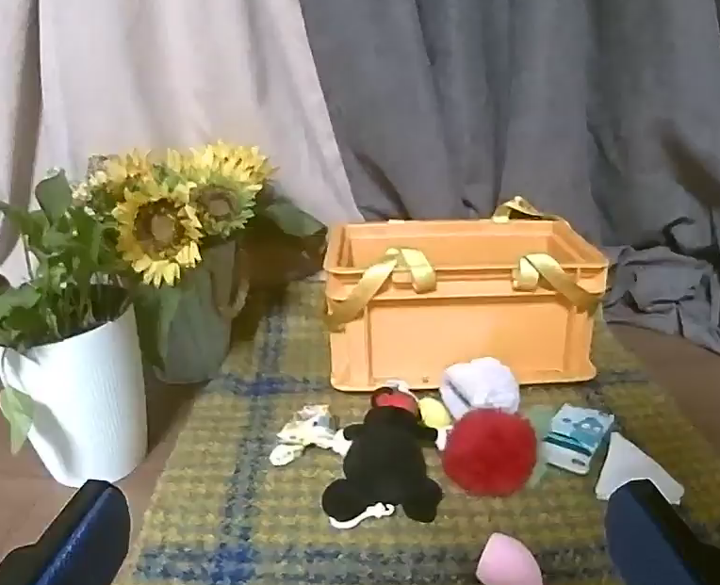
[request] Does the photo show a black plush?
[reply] Yes.
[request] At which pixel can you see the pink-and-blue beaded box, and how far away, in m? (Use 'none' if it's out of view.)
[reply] none
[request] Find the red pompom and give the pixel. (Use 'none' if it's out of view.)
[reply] column 490, row 452
